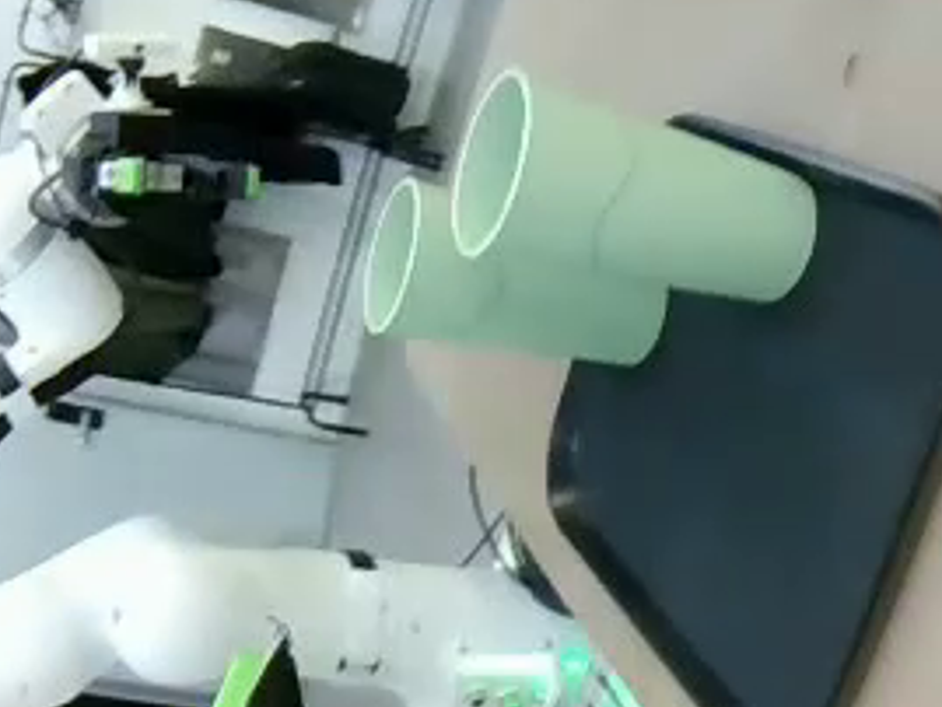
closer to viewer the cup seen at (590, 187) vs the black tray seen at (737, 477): cup
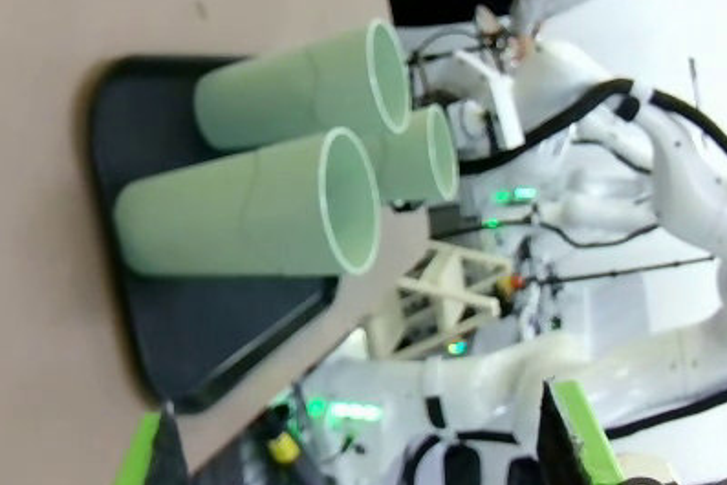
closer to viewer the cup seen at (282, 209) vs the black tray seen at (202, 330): cup
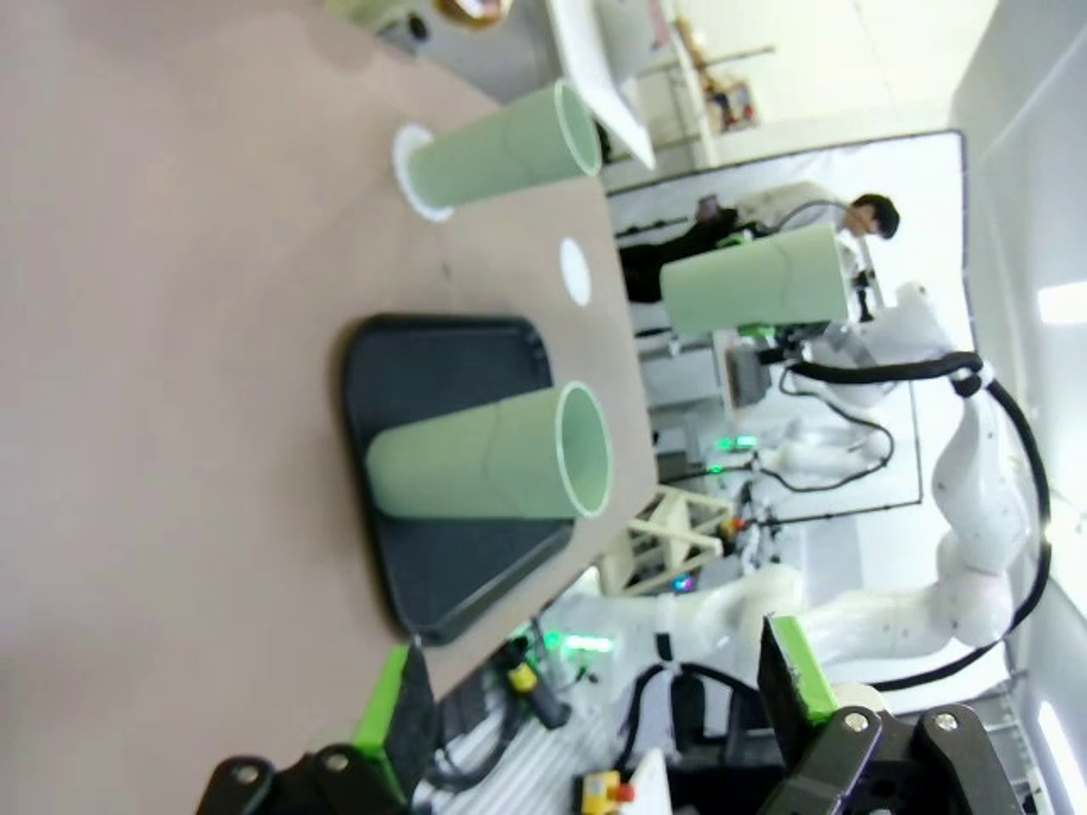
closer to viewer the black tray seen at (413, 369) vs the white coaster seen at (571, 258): black tray
